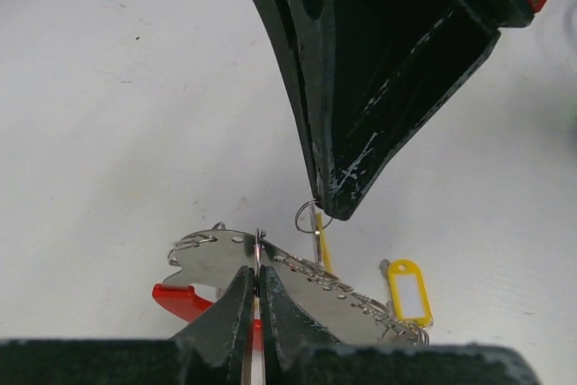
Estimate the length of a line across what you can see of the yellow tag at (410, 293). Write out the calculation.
Actual size ≈ 2.3 cm
Opposite edges: (392, 298), (425, 290)
Size in the image = √((425 - 392)² + (298 - 290)²) = 34 px
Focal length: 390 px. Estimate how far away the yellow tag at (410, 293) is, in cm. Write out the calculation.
Distance from the camera = focal length × actual size / size in the image = 390 × 2.3 / 34 = 26.4 cm
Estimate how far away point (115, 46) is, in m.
0.446
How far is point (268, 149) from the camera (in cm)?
33.5
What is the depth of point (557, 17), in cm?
37.1
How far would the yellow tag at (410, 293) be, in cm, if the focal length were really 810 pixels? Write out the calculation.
Distance from the camera = focal length × actual size / size in the image = 810 × 2.3 / 34 = 54.8 cm
